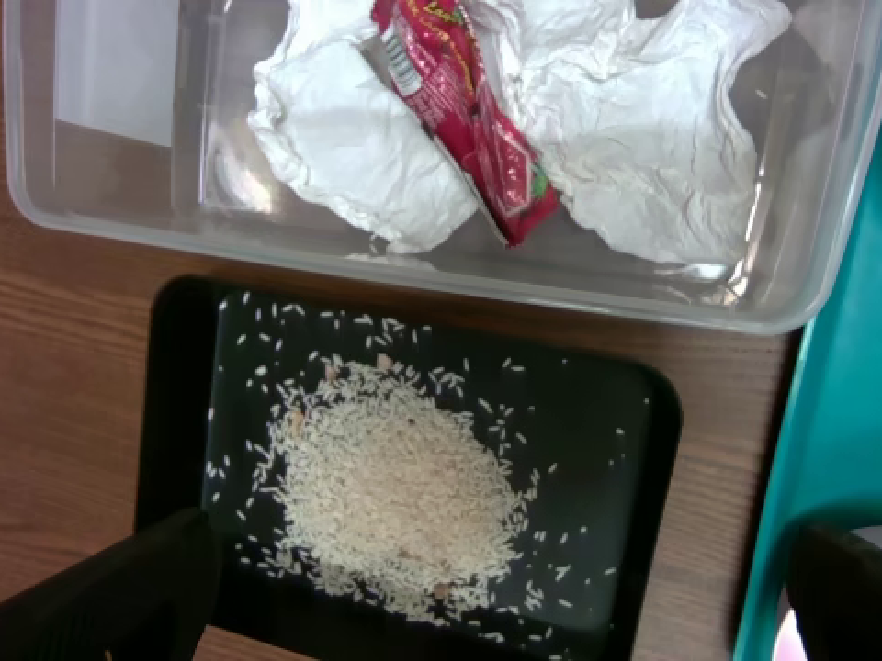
(1) How far do the arm's fingertips sit from the black tray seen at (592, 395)?
Solution: About 21.2 centimetres
(2) Using the camera on my hand, how far up or down is the red wrapper from where I point?
Solution: Up by 7.6 centimetres
(3) The gripper needs to line up with the red wrapper; what side-to-side move does that take?
Solution: Left by 3.6 centimetres
